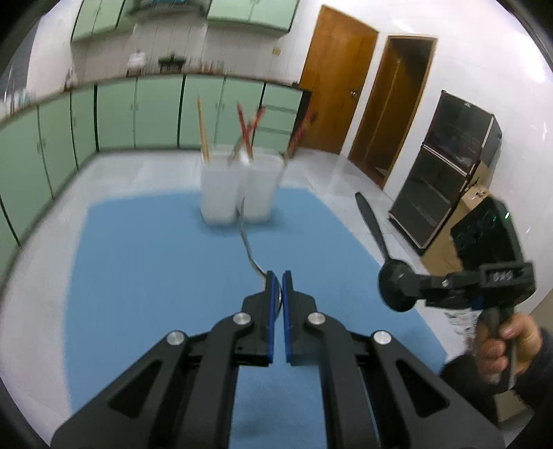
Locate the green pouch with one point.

This image doesn't seem to have a green pouch in it.

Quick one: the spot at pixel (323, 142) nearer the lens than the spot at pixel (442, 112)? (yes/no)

no

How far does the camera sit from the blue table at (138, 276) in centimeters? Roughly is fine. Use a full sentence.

From where the picture was taken, the blue table at (138, 276) is about 27 cm away.

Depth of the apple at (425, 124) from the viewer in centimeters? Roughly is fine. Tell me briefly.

There isn't an apple in this view.

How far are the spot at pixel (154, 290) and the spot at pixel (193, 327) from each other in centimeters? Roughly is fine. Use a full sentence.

The direct distance between the spot at pixel (154, 290) and the spot at pixel (193, 327) works out to 8 cm.

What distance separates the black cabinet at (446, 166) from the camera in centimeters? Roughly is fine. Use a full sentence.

The black cabinet at (446, 166) is at a depth of 115 cm.

